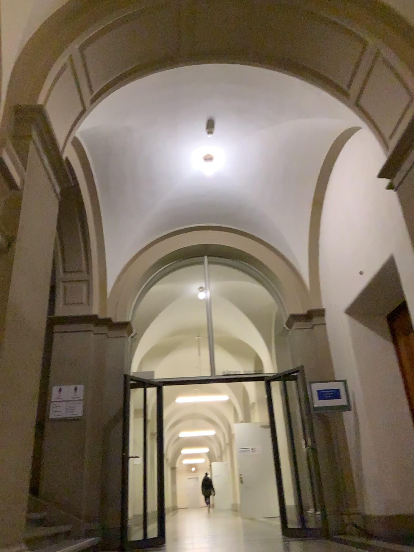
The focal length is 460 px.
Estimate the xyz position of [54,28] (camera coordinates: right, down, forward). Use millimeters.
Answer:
(-1175, -1870, 3549)

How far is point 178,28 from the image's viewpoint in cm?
430

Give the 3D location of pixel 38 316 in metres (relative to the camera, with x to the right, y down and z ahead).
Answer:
(-1.12, 0.31, 3.08)

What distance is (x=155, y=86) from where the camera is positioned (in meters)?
4.88

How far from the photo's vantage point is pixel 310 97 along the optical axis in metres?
4.93

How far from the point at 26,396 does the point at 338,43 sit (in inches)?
149

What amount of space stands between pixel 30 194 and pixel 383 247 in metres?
3.56

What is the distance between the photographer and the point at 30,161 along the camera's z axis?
3115mm

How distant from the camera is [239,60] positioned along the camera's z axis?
4.53 meters

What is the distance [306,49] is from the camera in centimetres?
428

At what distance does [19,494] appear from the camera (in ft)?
8.43

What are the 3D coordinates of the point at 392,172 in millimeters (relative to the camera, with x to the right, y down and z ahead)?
(1612, -845, 3975)

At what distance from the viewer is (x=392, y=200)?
4.69m

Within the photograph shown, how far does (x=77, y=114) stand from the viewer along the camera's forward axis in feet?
13.4

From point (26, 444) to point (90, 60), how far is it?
3.09 metres

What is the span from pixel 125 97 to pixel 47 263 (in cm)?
229
